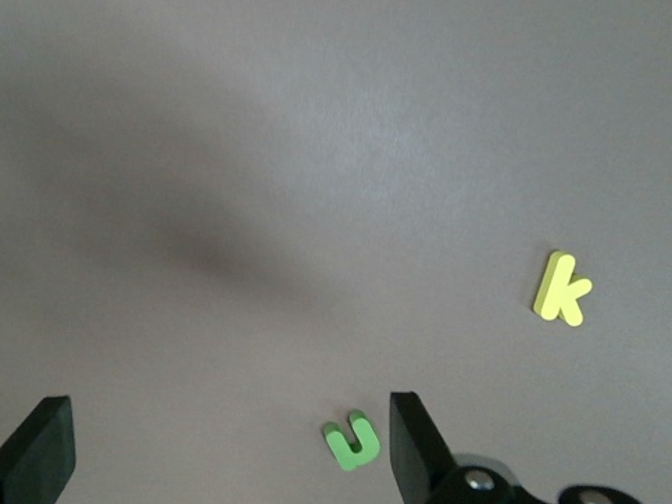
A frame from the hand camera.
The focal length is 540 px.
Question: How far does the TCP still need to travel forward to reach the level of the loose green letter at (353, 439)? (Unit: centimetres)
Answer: 10.1 cm.

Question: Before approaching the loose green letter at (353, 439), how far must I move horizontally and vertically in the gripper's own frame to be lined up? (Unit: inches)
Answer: Aligning the claw with the loose green letter at (353, 439) in the end effector's frame takes 2.2 in right and 2.8 in down.

